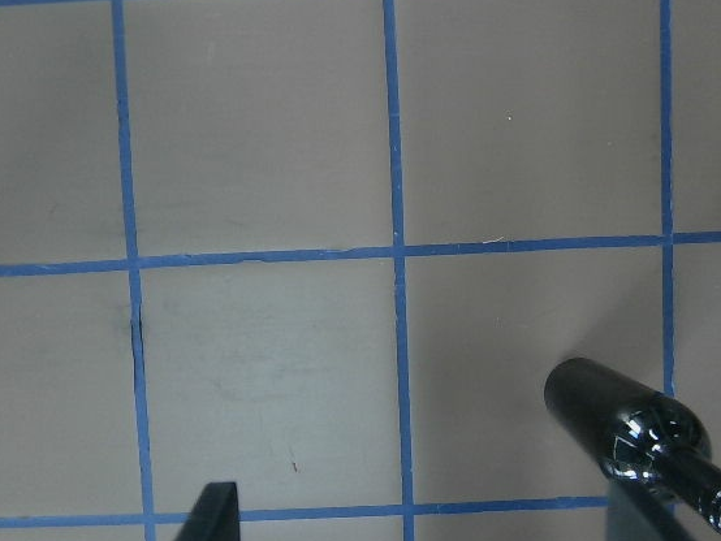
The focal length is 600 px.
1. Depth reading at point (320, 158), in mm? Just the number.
541
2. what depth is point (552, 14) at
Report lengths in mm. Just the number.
528
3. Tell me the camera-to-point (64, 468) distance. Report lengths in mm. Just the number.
562
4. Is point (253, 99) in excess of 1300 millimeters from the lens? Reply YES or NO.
NO
